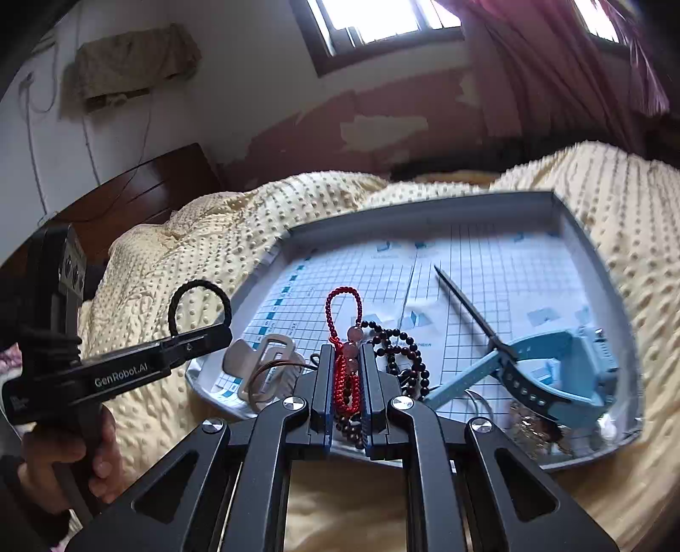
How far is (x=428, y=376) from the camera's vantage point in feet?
0.51

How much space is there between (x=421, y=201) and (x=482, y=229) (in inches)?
2.89

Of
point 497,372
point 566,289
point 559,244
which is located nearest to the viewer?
point 497,372

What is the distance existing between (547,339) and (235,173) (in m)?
1.62

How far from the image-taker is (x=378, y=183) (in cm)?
59.9

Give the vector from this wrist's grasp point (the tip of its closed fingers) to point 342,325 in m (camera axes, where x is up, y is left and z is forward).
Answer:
(0.003, 0.000, 0.098)

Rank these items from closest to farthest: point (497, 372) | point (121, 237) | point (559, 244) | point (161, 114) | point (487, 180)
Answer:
point (497, 372) → point (559, 244) → point (487, 180) → point (121, 237) → point (161, 114)

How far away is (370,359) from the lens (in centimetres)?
10.5

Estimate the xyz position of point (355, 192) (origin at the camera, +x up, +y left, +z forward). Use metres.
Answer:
(0.193, -0.028, 0.511)

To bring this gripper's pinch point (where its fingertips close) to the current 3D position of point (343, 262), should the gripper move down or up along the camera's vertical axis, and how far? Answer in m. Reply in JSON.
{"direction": "up", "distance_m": 0.064}

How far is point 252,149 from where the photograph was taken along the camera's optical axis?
48.14 inches

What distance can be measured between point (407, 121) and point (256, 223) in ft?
2.68

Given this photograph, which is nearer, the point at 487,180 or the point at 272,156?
the point at 487,180

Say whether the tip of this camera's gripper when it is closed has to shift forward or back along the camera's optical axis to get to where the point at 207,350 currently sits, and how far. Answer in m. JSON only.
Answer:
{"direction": "forward", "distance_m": 0.035}

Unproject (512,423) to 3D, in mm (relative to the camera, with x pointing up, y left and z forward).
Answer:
(-78, -97, 109)

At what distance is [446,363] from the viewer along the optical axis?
6.32 inches

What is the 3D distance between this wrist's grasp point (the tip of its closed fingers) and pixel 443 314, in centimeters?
10.1

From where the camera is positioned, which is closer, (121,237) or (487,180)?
(487,180)

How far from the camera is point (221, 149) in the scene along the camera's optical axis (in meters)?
1.28

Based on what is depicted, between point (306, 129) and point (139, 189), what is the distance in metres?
0.90

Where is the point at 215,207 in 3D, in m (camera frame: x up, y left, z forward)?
(0.233, 0.369, 0.675)

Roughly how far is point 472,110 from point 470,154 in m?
0.19

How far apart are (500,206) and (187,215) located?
94.3 centimetres

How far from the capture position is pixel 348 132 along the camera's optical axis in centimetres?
100.0

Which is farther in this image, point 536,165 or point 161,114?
point 161,114

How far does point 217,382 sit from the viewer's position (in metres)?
0.23

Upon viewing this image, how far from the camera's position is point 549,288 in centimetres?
15.9
